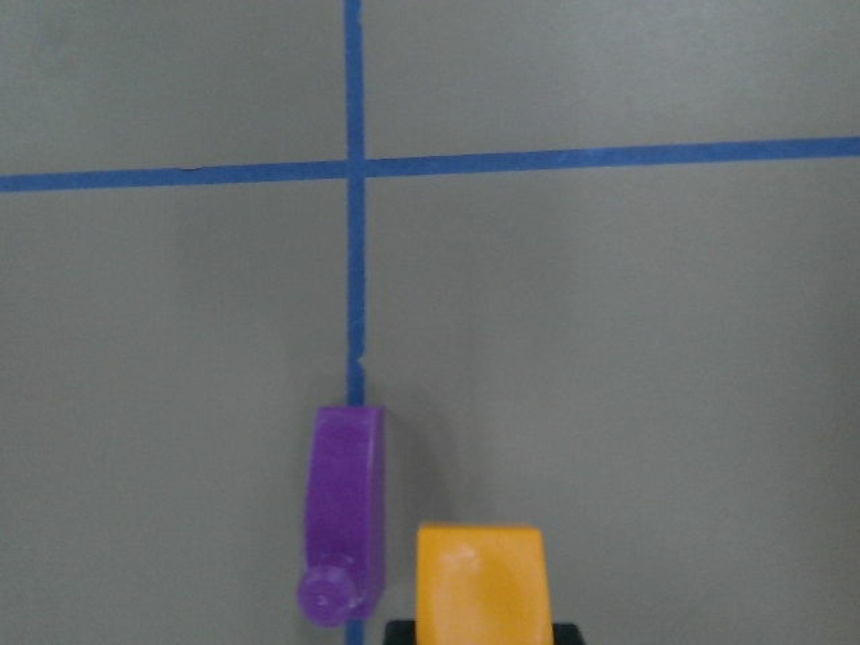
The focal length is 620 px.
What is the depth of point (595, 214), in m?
0.315
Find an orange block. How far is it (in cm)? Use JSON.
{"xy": [481, 574], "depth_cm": 15.2}
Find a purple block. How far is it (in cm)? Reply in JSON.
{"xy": [341, 585], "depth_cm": 27.1}
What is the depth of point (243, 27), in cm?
34.6
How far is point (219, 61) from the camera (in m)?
0.347
